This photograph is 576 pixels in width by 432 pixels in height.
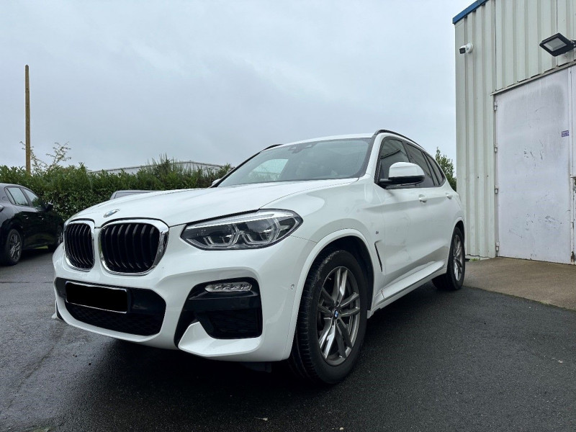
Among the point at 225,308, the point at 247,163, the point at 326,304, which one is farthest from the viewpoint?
the point at 247,163

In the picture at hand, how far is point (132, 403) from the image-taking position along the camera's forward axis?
2436 mm

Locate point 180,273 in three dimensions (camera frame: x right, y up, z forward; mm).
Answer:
(-511, -272, 2160)

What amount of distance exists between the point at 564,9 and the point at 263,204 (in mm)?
6846

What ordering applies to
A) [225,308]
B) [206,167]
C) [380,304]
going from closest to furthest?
[225,308]
[380,304]
[206,167]

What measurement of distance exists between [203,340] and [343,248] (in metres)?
1.04

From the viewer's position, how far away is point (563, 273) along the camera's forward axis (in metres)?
6.11

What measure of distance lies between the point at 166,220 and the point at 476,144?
7.78 meters

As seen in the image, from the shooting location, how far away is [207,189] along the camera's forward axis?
123 inches

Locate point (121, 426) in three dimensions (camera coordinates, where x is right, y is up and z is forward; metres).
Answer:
(-0.80, -1.02, 2.20)

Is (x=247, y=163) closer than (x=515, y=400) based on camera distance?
No

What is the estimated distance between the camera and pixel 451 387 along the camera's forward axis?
2578 millimetres

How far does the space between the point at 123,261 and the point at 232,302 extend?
65cm

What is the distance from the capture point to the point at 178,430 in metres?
2.15

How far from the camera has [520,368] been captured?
2.85 metres

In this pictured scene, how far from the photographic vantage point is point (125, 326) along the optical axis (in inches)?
92.4

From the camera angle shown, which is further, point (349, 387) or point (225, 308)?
point (349, 387)

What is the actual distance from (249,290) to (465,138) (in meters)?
7.99

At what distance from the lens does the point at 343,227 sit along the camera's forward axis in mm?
2656

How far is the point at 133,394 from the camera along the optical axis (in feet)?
8.34

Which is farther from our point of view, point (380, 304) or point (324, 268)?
point (380, 304)

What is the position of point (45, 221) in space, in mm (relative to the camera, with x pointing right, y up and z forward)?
(-4936, -110, 9266)

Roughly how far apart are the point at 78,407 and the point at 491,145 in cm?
790
